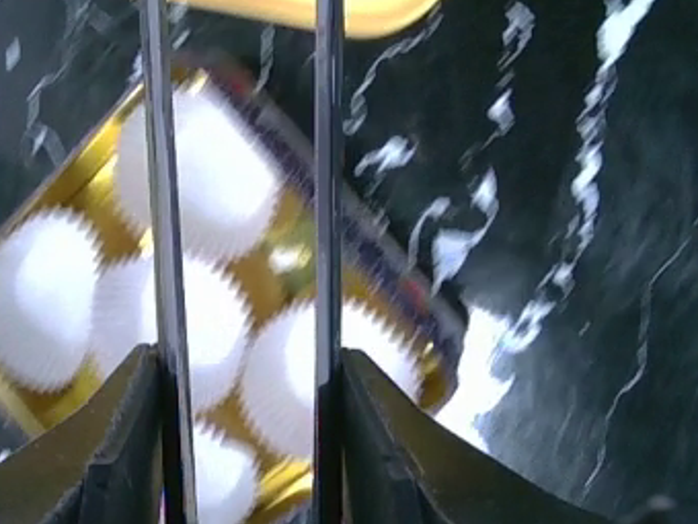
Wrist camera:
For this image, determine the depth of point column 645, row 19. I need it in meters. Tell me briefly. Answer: Point column 645, row 19 sits 0.313 m from the camera.
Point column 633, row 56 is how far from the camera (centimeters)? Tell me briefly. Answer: Measured from the camera, point column 633, row 56 is 31.6 cm away.
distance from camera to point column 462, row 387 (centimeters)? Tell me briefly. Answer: The depth of point column 462, row 387 is 35.4 cm.
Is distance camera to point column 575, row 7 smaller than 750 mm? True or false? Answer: true
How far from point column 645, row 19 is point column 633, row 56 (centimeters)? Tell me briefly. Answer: The distance of point column 633, row 56 from point column 645, row 19 is about 1.4 cm.
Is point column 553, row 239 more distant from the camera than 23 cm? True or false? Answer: true
